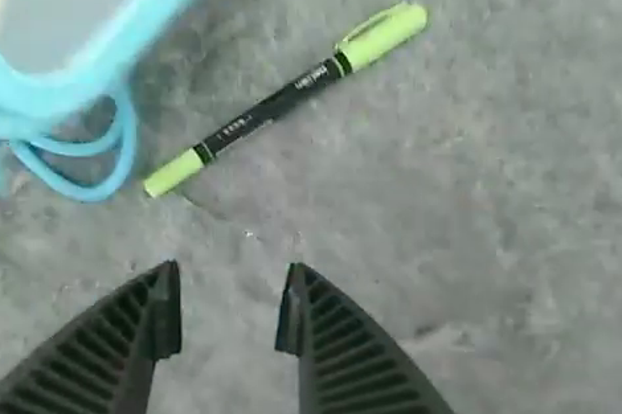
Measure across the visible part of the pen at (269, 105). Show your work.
True size: about 14.3 cm
Edges: (145, 186), (421, 8)
Apparent size = sqrt((421 - 145)^2 + (186 - 8)^2) = 328 px
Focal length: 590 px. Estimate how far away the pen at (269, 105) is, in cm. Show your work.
Distance from the camera = focal length * true size / apparent size = 590 * 14.3 / 328 = 25.7 cm
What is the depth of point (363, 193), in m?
0.266
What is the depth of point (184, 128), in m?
0.256
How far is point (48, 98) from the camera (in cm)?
15.8
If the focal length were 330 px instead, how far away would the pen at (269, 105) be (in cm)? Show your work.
Distance from the camera = focal length * true size / apparent size = 330 * 14.3 / 328 = 14.4 cm
